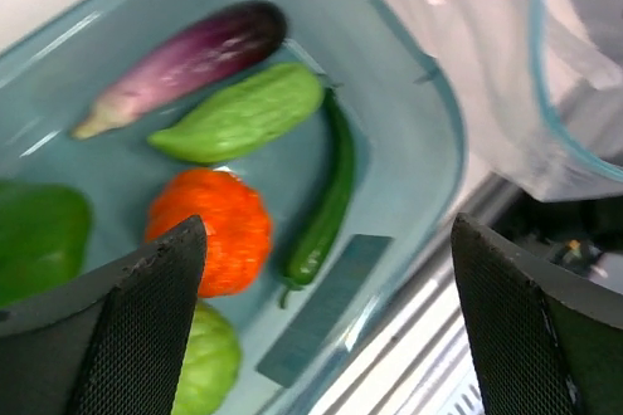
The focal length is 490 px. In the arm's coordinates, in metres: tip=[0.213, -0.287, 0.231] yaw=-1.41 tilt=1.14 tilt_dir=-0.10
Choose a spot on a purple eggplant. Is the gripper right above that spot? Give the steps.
Purple eggplant: at (237, 37)
Where the gripper would land: (178, 246)
Gap right in the picture ≈ 0.025 m
Gap up in the picture ≈ 0.144 m
Picture right, in the arm's axes = (cos(yaw), sin(yaw)) = (cos(-1.41), sin(-1.41)) = (0.160, -0.987)
Picture up, in the arm's axes = (-sin(yaw), cos(yaw)) = (0.987, 0.160)
Move = gap right × picture right + gap up × picture up = 0.025 × (0.160, -0.987) + 0.144 × (0.987, 0.160) = (0.146, -0.002) m
New position = tip + move = (0.213, -0.287) + (0.146, -0.002) = (0.359, -0.289) m
Length of the move = √(0.146² + (-0.002)²) = 0.146 m
Lined up (within 0.02 m)? 0.146 ≥ 0.02, so no
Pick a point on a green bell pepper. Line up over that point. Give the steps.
Green bell pepper: at (5, 238)
Where the gripper would land: (178, 246)
Gap right in the picture ≈ -0.094 m
Gap up in the picture ≈ 0.000 m
Picture right, in the arm's axes = (cos(yaw), sin(yaw)) = (cos(-1.41), sin(-1.41)) = (0.160, -0.987)
Picture up, in the arm's axes = (-sin(yaw), cos(yaw)) = (0.987, 0.160)
Move = gap right × picture right + gap up × picture up = -0.094 × (0.160, -0.987) + 0.000 × (0.987, 0.160) = (-0.015, 0.093) m
New position = tip + move = (0.213, -0.287) + (-0.015, 0.093) = (0.198, -0.194) m
Length of the move = √((-0.015)² + 0.093²) = 0.094 m
Lined up to begin with (within 0.02 m)? 0.094 ≥ 0.02, so no
